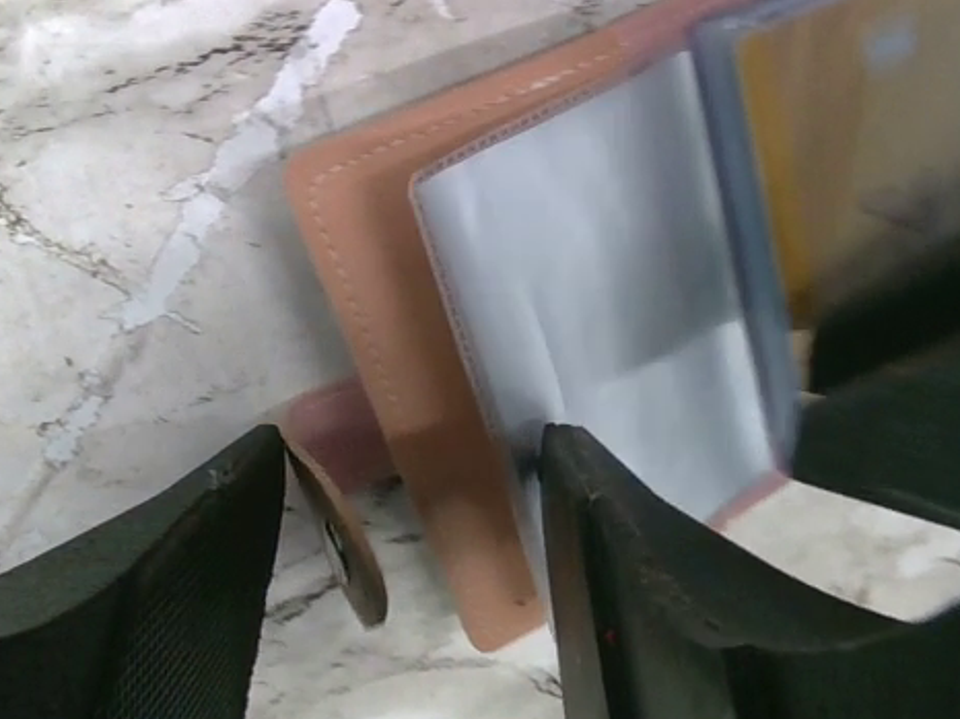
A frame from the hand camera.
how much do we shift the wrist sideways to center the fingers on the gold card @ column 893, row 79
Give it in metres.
0.08 m right
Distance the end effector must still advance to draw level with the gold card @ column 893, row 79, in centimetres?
5 cm
